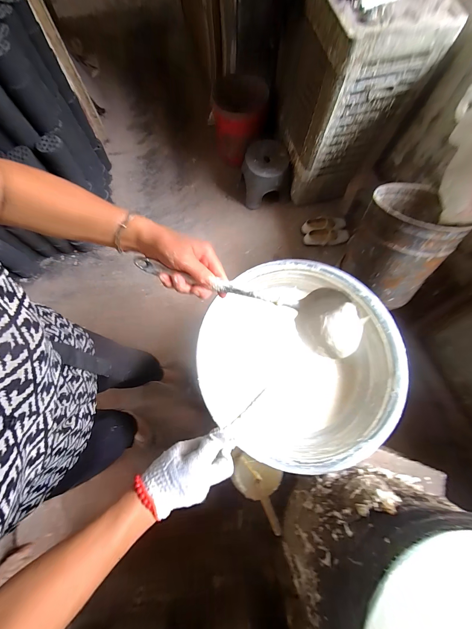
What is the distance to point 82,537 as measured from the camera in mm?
339

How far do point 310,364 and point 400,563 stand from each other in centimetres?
47.4

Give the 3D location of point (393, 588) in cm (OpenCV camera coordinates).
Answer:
(21.8, 38.0, 40.8)

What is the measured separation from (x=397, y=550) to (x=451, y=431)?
1066mm

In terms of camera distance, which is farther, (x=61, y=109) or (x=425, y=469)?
(x=61, y=109)

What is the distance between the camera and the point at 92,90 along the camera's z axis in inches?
76.21

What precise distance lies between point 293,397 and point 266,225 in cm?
109.5

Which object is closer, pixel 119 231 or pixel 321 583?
pixel 119 231

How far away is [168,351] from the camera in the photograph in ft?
4.211

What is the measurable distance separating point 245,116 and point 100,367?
4.799 ft

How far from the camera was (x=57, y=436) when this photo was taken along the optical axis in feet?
1.345

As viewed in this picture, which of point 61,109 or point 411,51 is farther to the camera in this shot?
point 61,109

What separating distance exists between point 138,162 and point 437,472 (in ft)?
7.133

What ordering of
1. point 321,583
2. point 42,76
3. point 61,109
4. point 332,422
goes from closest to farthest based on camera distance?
point 321,583 → point 332,422 → point 42,76 → point 61,109

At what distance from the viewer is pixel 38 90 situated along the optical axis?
39.35 inches

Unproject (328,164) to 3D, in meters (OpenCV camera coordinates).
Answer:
(0.458, -0.763, 1.293)

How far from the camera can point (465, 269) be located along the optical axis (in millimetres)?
1126

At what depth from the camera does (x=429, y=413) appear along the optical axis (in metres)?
1.304

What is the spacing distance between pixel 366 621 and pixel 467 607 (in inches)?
5.68

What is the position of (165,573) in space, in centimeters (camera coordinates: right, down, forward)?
(-29.8, 105.1, 115.2)

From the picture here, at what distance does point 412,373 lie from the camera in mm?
1391

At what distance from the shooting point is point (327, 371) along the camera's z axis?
84.8 cm

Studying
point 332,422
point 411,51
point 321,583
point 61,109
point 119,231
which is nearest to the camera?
point 119,231
